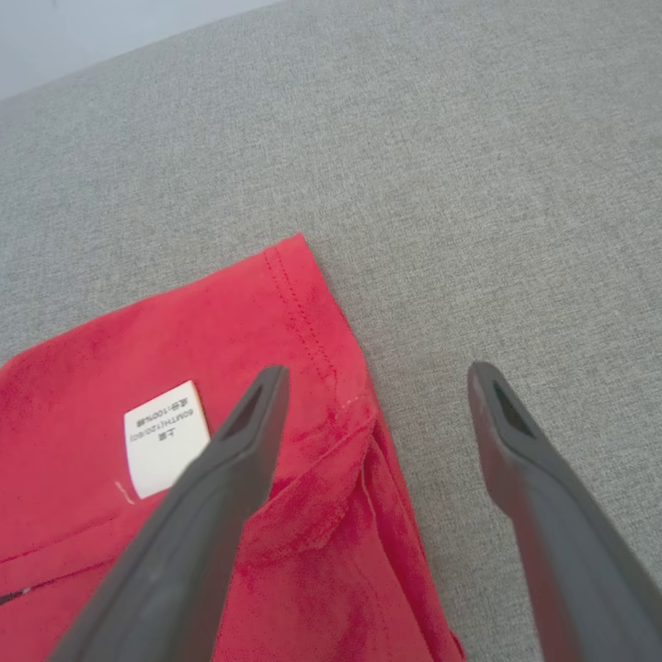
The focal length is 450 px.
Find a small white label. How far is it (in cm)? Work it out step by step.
Location: (165, 428)
Opposite edges: (128, 459), (204, 421)
Apparent size = √((204 - 128)² + (459 - 421)²) = 85 px
Physical size ≈ 3.2 cm
Depth = focal length · physical size / apparent size = 450 · 3.2 / 85 = 16.9 cm
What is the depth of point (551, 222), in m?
0.193
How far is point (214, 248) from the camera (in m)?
0.207
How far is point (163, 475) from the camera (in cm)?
16.3
